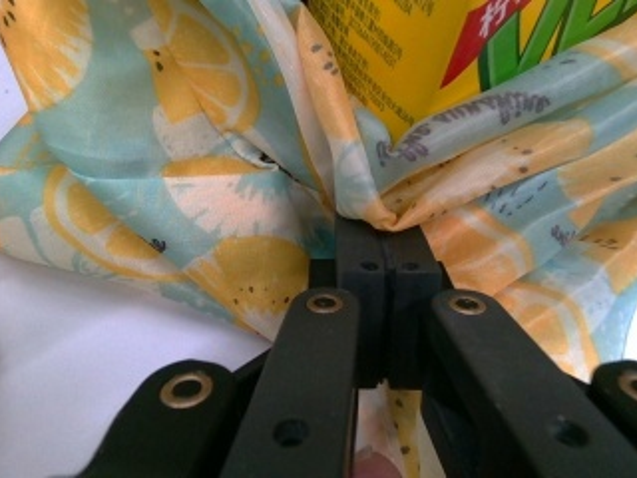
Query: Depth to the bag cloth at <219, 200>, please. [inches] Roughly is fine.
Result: Close to 4 inches.
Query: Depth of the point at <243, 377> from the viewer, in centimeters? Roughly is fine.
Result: Roughly 7 centimeters.
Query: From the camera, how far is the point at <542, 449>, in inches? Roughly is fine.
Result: 2 inches, roughly.
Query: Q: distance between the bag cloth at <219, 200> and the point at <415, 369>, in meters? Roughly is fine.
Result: Close to 0.06 meters.
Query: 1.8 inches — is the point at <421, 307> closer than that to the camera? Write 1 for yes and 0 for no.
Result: 0
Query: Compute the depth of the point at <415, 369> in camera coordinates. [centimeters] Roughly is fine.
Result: The point at <415, 369> sits about 8 centimeters away.
